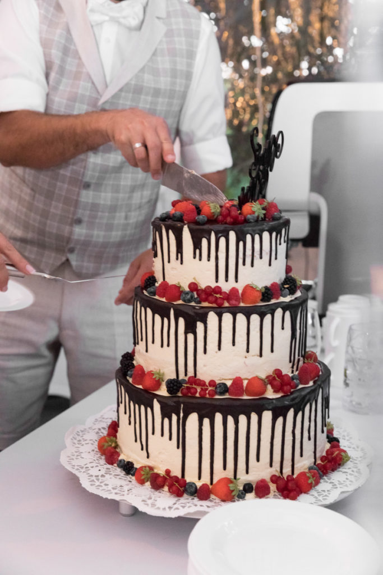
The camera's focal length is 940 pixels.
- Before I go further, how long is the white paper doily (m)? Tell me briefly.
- I'd say 0.4 m.
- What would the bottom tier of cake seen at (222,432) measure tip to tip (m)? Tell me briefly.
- My estimate is 0.3 m.
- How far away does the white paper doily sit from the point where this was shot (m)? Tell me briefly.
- Roughly 1.1 m.
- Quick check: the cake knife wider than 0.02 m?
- yes
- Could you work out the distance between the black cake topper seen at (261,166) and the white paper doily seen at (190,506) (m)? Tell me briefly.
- Somewhere around 0.5 m.
